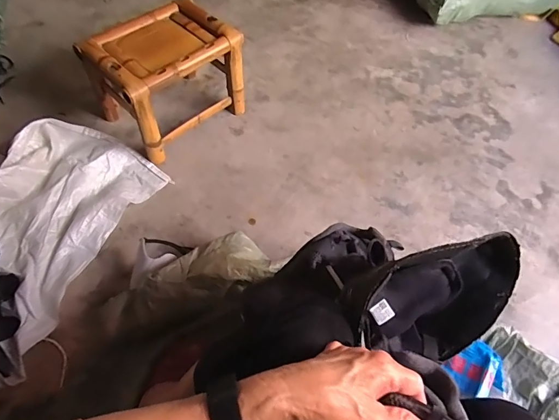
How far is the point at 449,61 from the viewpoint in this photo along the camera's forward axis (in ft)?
4.881

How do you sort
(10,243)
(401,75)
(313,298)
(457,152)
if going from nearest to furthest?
(313,298) → (10,243) → (457,152) → (401,75)

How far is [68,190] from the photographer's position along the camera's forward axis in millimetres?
984

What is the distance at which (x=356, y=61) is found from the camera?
55.99 inches

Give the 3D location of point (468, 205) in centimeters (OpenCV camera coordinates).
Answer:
(51.5, -1.1, 107.1)

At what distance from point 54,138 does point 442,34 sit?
1471 millimetres

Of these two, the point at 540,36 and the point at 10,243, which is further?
the point at 540,36

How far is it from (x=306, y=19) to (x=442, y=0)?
1.673ft

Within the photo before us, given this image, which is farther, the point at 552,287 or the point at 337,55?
the point at 337,55

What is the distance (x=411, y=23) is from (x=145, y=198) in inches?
51.11

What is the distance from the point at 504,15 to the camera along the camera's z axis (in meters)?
1.623

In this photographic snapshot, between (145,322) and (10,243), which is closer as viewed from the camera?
(145,322)

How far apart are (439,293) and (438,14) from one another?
1.343 m

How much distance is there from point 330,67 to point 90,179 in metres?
0.905

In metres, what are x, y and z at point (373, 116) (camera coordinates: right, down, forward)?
(0.307, -0.307, 1.273)

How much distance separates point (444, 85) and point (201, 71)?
85.8 centimetres

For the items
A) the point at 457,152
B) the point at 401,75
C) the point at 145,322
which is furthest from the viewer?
the point at 401,75

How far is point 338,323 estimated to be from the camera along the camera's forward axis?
419mm

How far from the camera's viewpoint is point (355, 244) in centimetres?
56.9

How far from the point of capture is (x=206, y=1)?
5.409 feet

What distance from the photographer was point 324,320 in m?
0.411

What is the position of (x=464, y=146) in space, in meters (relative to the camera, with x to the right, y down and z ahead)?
(0.575, -0.197, 1.220)

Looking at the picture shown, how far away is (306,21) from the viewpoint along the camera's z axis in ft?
5.207
